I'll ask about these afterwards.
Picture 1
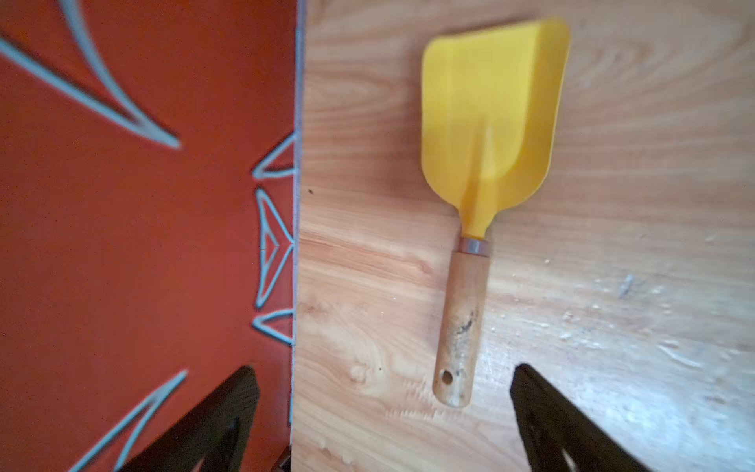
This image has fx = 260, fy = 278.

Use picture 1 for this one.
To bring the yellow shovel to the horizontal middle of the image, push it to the left.
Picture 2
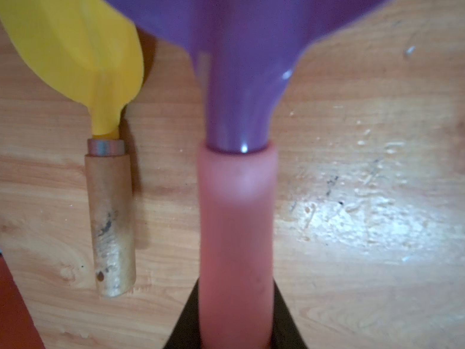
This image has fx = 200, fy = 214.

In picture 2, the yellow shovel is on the left.
